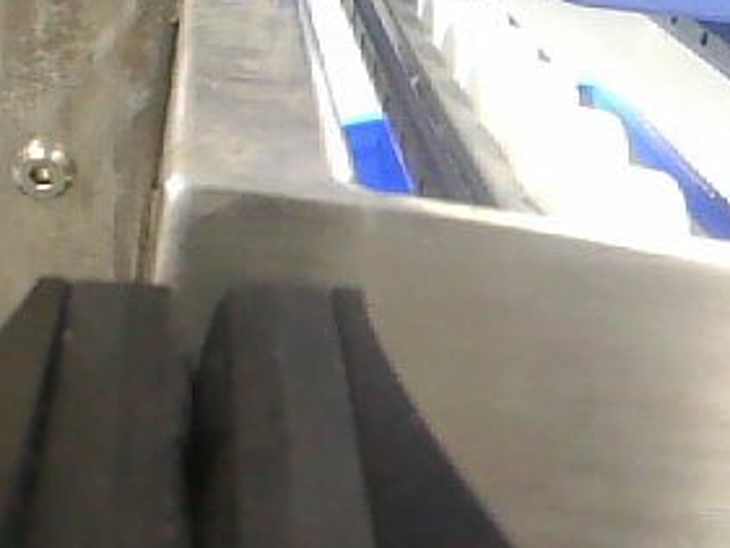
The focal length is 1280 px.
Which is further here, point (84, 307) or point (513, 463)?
point (513, 463)

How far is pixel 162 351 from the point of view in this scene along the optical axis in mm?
98

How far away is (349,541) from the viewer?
0.257 feet

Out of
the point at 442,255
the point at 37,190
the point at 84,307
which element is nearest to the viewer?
the point at 84,307

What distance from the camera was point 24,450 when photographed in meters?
0.083

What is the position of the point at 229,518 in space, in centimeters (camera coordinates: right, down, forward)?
(-0.8, 1.5, 8.0)

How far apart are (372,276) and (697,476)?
39 mm

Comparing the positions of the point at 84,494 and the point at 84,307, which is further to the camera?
the point at 84,307

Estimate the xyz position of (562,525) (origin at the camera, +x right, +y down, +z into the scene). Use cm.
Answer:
(1.9, 2.5, 14.1)

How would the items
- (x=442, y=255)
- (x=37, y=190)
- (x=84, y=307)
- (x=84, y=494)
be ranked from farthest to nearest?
1. (x=37, y=190)
2. (x=442, y=255)
3. (x=84, y=307)
4. (x=84, y=494)

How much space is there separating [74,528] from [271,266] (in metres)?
0.053

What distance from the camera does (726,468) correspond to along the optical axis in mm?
139

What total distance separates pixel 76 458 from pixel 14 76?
179 mm

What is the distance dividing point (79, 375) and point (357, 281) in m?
0.041

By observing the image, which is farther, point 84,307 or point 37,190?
point 37,190

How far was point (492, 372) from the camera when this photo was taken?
0.439 feet

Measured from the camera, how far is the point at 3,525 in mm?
75

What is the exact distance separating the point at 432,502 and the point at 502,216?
0.160 feet

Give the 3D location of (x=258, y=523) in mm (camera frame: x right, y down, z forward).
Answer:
(-6, 15, 79)

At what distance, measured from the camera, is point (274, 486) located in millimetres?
82

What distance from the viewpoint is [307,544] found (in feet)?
0.254

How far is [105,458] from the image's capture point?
3.33 inches

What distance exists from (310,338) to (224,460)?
1.6cm
